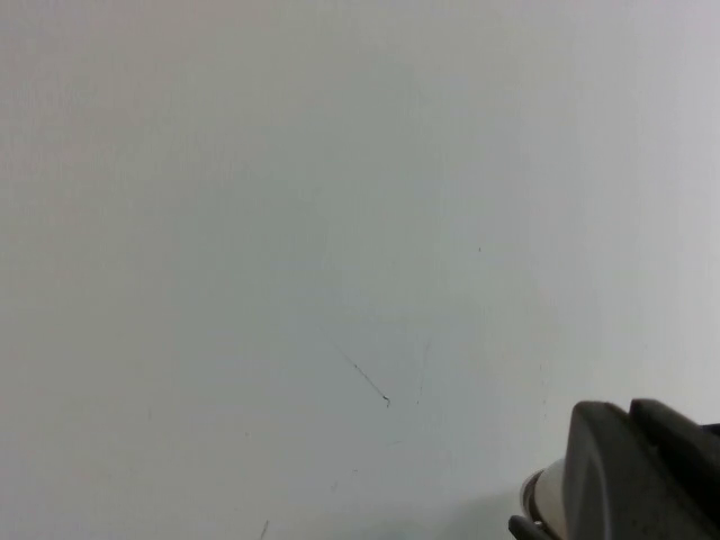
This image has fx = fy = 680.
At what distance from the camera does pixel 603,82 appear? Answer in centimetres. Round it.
67 centimetres
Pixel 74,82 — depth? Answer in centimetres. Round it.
45 centimetres
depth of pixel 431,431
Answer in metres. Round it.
0.68 metres
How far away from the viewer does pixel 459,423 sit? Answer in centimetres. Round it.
69 centimetres
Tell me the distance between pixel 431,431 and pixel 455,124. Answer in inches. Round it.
12 inches
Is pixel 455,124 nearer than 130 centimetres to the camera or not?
yes
